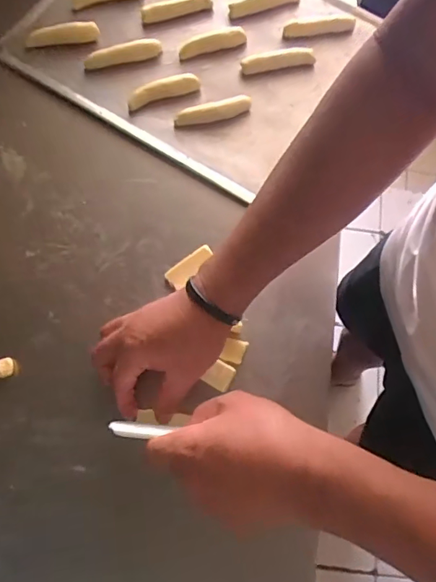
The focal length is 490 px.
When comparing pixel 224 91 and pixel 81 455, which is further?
pixel 224 91

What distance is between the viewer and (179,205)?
565 millimetres

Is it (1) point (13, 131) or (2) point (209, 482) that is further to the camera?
(1) point (13, 131)

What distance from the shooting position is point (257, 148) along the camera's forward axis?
0.585m

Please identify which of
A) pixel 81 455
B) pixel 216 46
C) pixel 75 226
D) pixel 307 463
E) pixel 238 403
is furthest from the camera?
pixel 216 46

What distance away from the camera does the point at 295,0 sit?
630 mm

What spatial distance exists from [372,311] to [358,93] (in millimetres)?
423

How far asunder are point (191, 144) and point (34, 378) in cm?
31.2

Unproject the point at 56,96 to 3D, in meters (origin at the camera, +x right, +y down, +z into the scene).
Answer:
(-0.196, -0.236, 0.588)

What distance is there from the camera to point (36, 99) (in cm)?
58.7

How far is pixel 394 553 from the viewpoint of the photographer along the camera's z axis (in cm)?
30.9

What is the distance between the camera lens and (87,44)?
61.2cm

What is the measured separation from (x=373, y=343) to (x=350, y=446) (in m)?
0.417

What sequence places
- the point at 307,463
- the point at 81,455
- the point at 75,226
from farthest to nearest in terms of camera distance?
the point at 75,226
the point at 81,455
the point at 307,463

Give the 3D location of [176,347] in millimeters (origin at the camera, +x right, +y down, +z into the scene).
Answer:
(-37, 50, 436)

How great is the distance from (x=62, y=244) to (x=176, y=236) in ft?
0.410

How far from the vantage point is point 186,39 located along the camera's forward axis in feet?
2.003

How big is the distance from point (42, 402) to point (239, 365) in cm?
20.0

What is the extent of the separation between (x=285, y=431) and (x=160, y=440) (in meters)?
0.096

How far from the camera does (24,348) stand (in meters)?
0.514

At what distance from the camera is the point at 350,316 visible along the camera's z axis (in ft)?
2.376

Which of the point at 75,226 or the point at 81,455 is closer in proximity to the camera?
the point at 81,455

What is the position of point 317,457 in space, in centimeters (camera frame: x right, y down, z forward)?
(6.6, 11.0, 32.8)
